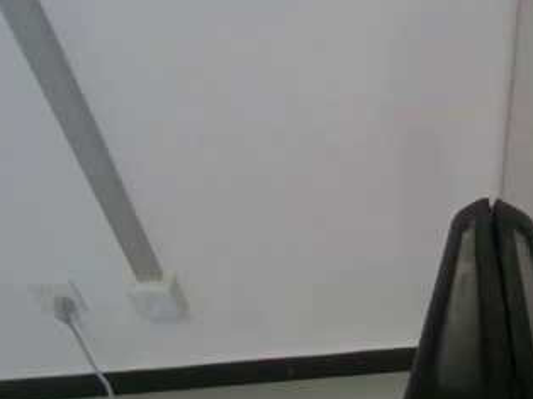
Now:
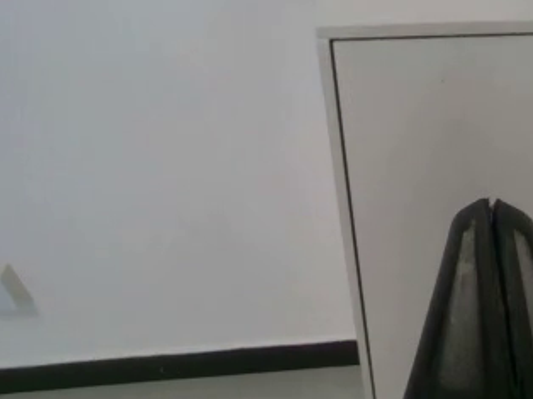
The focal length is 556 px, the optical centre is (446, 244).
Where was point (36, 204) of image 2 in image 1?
[214, 220]
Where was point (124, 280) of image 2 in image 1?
[277, 288]
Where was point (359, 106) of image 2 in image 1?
out of view
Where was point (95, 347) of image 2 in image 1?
[238, 349]
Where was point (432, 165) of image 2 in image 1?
out of view
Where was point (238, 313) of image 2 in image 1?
[372, 318]
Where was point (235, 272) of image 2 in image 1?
[377, 280]
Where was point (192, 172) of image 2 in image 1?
[357, 189]
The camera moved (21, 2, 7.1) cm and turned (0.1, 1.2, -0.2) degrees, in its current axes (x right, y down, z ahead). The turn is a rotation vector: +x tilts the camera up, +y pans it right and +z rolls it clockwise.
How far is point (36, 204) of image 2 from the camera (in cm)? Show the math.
Same point in image 1: (214, 220)
Lens distortion: small
Without the rotation = (214, 220) rotated by (-0.1, -1.2, 0.2) degrees = (200, 220)
Parallax in x = 200 - 36 = 164 px
Pixels from centre = 200 - 446 = -246 px
Depth = (focal length · move right - pixels from centre · move ahead) / parallax = (556 · 21 - (-246) · 7.1) / 164 = (11676 - (-1746.6)) / 164 = 13422.6 / 164 = 81.8 cm
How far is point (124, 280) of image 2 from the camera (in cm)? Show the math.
Same point in image 1: (277, 288)
Lens distortion: small
Without the rotation = (277, 288) rotated by (-0.1, -1.2, 0.2) degrees = (264, 289)
Parallax in x = 264 - 124 = 140 px
Pixels from centre = 264 - 446 = -182 px
Depth = (focal length · move right - pixels from centre · move ahead) / parallax = (556 · 21 - (-182) · 7.1) / 140 = (11676 - (-1292.2)) / 140 = 12968.2 / 140 = 92.6 cm
